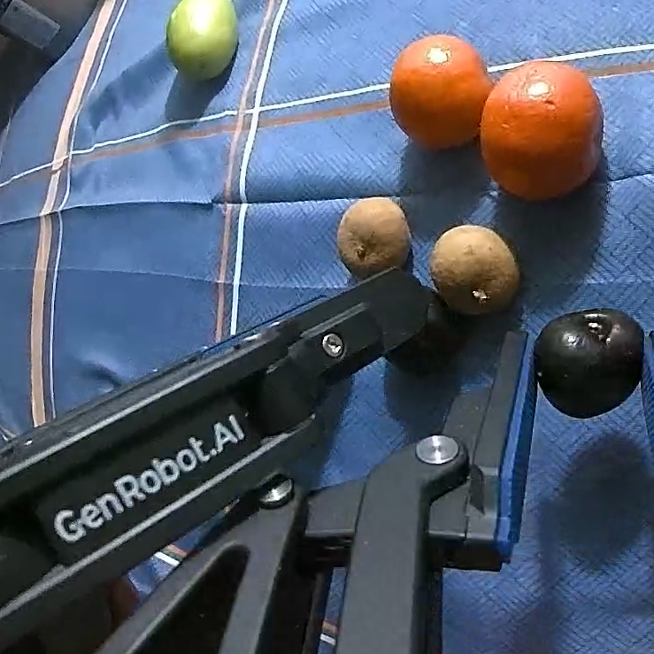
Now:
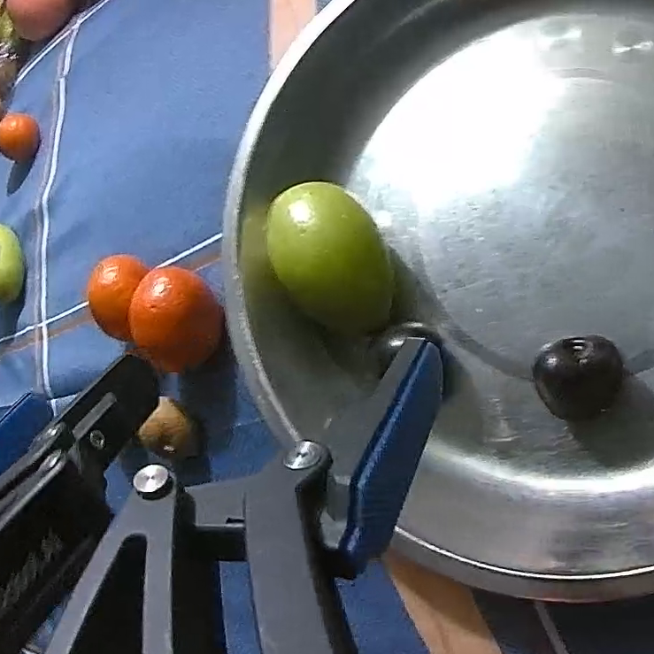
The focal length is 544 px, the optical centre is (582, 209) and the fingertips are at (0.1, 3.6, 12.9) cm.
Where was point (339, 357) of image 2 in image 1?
out of view
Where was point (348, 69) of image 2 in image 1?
out of view
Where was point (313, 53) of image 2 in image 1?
out of view
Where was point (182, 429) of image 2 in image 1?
[507, 273]
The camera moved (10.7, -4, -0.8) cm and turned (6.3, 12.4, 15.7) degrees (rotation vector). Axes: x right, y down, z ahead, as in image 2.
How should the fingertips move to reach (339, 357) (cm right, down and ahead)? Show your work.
In image 1: out of view, so can't triangulate
Depth by eye ≈ 16.5 cm
Right of the camera ≈ -8.2 cm
Down from the camera ≈ 5.0 cm
Offset = (right, down, depth) − fingertips = (-8.2, 5.0, 16.5) − (0.1, 3.6, 12.9) = (-8.3, 1.4, 3.6) cm
Is that point where the fingertips would close? no
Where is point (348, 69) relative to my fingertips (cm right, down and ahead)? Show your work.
In image 1: out of view, so can't triangulate
Depth by eye ≈ 18.9 cm
Right of the camera ≈ -8.9 cm
Down from the camera ≈ -5.3 cm
Offset = (right, down, depth) − fingertips = (-8.9, -5.3, 18.9) − (0.1, 3.6, 12.9) = (-9.0, -8.9, 6.0) cm
Is that point where the fingertips would close? no
